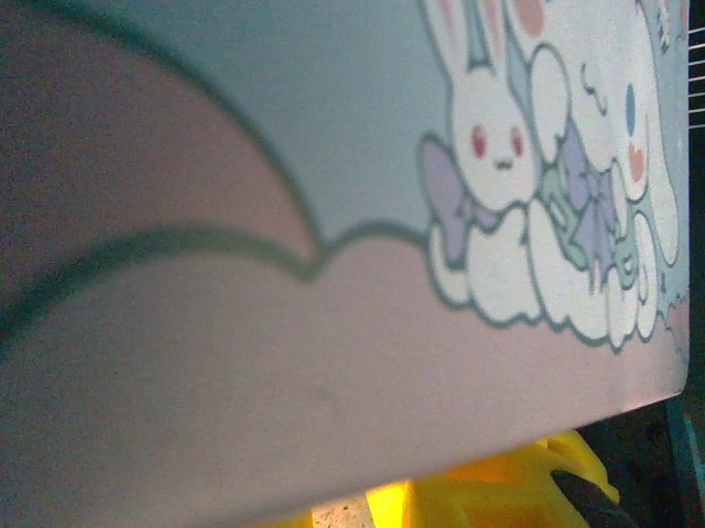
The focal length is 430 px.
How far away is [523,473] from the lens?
61 millimetres

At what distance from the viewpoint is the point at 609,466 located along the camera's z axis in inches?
4.71

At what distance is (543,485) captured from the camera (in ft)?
0.19

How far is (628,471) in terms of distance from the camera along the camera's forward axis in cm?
12.1

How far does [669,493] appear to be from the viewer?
0.388ft

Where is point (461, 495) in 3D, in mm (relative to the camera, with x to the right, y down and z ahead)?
(15, 31, 57)

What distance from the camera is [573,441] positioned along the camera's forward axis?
0.12m

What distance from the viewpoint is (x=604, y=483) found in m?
0.11

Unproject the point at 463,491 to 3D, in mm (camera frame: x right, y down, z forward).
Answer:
(15, 31, 57)

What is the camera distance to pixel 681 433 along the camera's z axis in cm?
12.9

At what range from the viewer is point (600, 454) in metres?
0.12

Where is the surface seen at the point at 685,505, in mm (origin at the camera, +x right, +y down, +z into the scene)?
(92, 67, 117)
